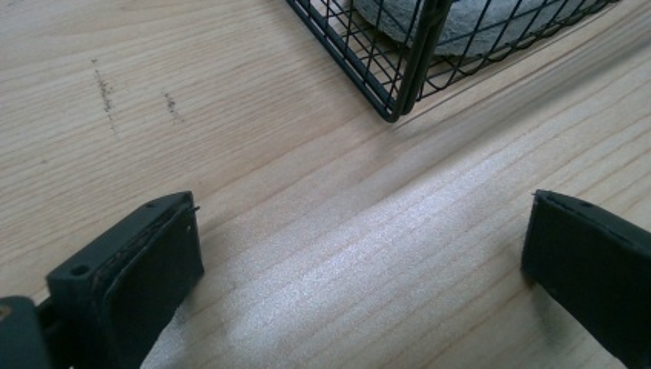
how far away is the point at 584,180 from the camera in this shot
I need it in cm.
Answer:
About 10.8cm.
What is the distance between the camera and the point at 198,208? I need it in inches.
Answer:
4.1in, roughly.
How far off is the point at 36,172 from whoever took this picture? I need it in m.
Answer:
About 0.110m.
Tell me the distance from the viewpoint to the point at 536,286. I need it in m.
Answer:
Around 0.094m.
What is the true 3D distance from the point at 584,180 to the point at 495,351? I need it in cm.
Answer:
Just about 6.4cm.
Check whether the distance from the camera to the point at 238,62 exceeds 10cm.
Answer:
Yes.
